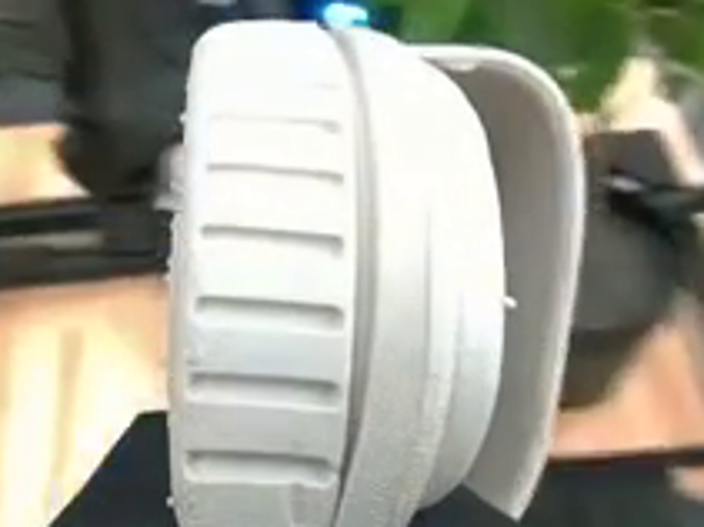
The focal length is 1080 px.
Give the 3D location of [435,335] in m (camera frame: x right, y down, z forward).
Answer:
(0.006, 0.005, 0.083)

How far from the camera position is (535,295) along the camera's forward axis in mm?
117

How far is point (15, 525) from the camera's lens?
63.6cm

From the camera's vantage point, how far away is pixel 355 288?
85 millimetres

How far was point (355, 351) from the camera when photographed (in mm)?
84

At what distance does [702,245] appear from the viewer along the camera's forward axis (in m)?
0.75

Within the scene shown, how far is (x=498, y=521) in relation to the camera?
0.271 ft

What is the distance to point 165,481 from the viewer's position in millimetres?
87

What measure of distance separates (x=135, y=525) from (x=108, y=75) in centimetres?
62.2

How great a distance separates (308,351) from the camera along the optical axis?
8.1cm

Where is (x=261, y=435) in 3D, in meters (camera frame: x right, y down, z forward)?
(-0.007, 0.013, 0.080)

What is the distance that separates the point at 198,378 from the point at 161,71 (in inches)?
25.00

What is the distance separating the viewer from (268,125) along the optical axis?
8.9cm

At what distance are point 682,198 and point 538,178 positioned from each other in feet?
2.05

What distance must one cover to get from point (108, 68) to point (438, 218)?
0.61 meters

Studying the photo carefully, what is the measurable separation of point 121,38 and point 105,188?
0.422 ft

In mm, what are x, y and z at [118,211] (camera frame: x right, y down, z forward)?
(-170, -38, 771)

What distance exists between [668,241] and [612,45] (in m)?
0.27
